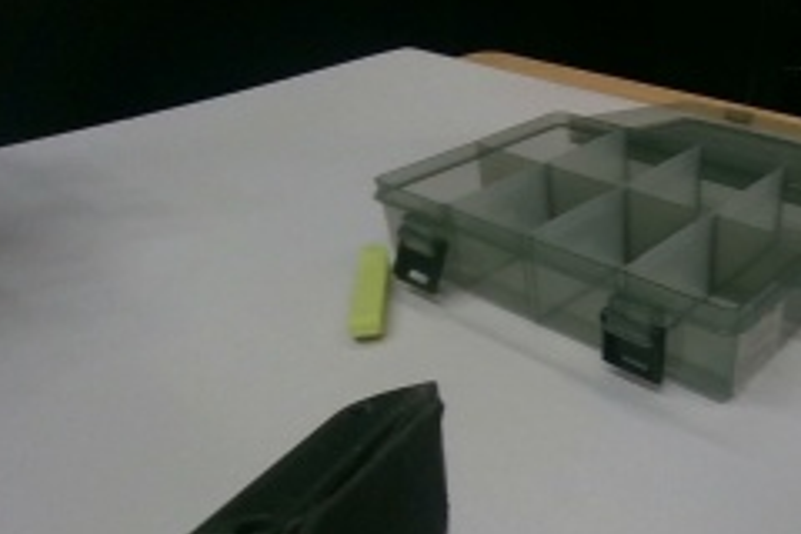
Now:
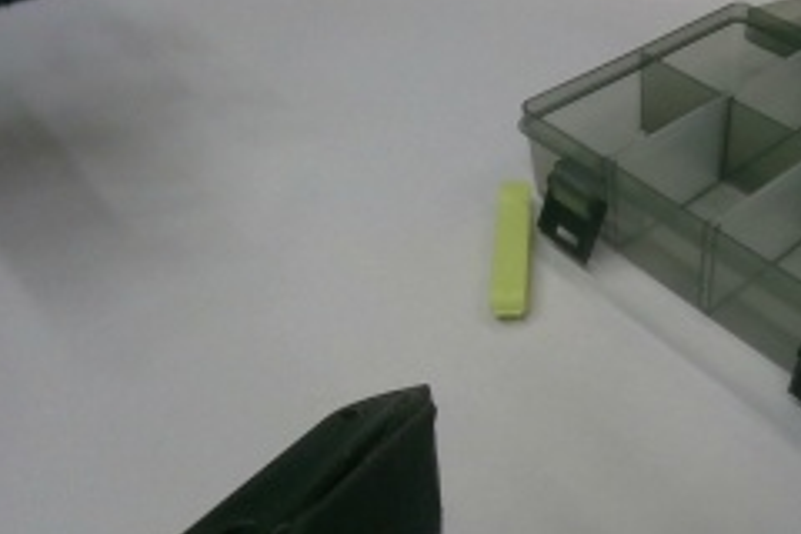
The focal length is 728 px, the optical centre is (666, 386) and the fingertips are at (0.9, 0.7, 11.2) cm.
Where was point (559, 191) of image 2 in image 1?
[408, 240]
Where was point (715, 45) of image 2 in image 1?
[545, 144]
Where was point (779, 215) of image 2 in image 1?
[592, 240]
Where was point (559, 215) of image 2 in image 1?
[409, 258]
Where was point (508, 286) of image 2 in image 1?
[364, 312]
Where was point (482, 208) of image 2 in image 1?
[346, 269]
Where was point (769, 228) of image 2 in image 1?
[583, 250]
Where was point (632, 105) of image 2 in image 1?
[475, 186]
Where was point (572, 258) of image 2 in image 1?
[425, 297]
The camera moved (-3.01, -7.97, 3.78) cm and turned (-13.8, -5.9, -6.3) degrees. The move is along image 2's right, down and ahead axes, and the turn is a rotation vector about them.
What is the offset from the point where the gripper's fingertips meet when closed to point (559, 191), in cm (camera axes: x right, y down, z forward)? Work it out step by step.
Same point in image 1: (408, 240)
Lens distortion: small
Corrected for the turn = (408, 240) rotated by (13.8, 5.9, 6.3) degrees = (500, 26)
Disparity in y = 26 - 191 = -165 px
Pixels from centre = 26 - 386 = -360 px
Depth = (focal length * move down - pixels from centre * move ahead) / disparity = (728 * (-7.97) - (-360) * 3.78) / (-165) = (-5802.16 - (-1360.8)) / (-165) = -4441.36 / (-165) = 26.9 cm
Right of the camera = (x - centre x) * depth / focal length = (559 - 666) * 26.9 / 728 = -4.0 cm
Down from the camera = (y - centre y) * depth / focal length = (191 - 386) * 26.9 / 728 = -7.2 cm
Offset = (right, down, depth) - fingertips = (-4.0, -7.2, 26.9) - (0.9, 0.7, 11.2) = (-4.9, -7.9, 15.7) cm
Is that point where the fingertips would close? no
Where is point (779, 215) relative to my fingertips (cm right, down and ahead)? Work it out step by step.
Same point in image 1: (592, 240)
Lens distortion: small
Corrected for the turn = (592, 240) rotated by (13.8, 5.9, 6.3) degrees = (692, 42)
Disparity in y = 42 - 215 = -173 px
Pixels from centre = 42 - 386 = -344 px
Depth = (focal length * move down - pixels from centre * move ahead) / disparity = (728 * (-7.97) - (-344) * 3.78) / (-173) = (-5802.16 - (-1300.32)) / (-173) = -4501.84 / (-173) = 26.0 cm
Right of the camera = (x - centre x) * depth / focal length = (779 - 666) * 26.0 / 728 = 4.0 cm
Down from the camera = (y - centre y) * depth / focal length = (215 - 386) * 26.0 / 728 = -6.1 cm
Offset = (right, down, depth) - fingertips = (4.0, -6.1, 26.0) - (0.9, 0.7, 11.2) = (3.1, -6.8, 14.8) cm
Is that point where the fingertips would close? no
